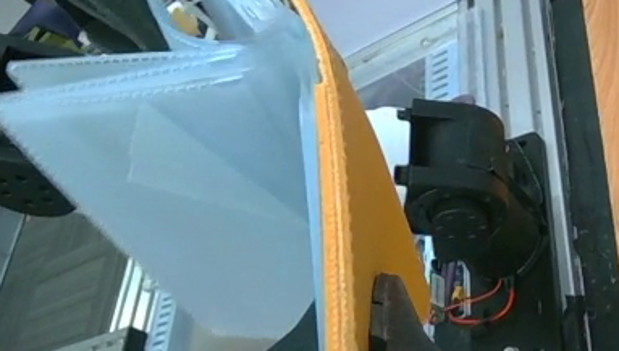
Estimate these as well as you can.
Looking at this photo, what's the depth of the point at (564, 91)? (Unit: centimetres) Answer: 58.6
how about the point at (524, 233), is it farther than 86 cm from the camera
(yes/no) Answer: No
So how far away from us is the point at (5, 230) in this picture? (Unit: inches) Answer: 136.8
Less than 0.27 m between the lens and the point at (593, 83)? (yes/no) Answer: No
